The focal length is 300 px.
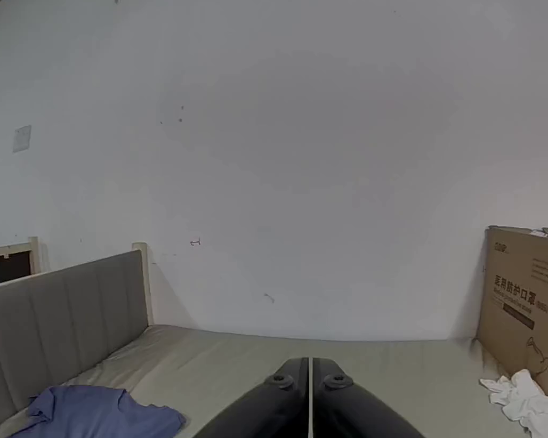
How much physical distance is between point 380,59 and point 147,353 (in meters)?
1.516

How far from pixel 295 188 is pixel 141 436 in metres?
1.000

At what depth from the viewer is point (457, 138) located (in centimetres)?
105.8

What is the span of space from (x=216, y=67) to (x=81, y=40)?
1036mm

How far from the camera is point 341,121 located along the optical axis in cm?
115.4

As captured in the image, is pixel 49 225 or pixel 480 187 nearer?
pixel 480 187

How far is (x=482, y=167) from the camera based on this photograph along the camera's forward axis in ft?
3.414

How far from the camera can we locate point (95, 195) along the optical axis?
1411 mm

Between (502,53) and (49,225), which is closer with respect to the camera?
(502,53)

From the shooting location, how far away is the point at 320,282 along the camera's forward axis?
1201mm

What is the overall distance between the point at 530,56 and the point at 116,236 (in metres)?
2.212

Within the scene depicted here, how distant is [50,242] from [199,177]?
3.557 feet

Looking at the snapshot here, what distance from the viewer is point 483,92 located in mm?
1017

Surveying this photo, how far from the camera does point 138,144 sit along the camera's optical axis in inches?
52.90

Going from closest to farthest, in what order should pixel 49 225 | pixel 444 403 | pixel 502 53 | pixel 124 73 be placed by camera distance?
pixel 444 403, pixel 502 53, pixel 124 73, pixel 49 225

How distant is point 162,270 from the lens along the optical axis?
134.6 centimetres

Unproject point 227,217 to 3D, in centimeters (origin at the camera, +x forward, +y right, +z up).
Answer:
(126.7, -19.5, 0.6)

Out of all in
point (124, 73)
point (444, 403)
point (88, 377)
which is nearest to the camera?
point (444, 403)

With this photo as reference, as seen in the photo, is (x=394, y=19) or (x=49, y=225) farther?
(x=49, y=225)

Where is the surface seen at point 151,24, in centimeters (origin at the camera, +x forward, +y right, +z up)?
(131.5, -67.2, 102.2)

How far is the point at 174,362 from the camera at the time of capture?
0.984 meters

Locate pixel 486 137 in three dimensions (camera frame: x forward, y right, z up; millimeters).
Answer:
(1028, 883, 355)

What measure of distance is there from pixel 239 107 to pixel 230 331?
0.980 m
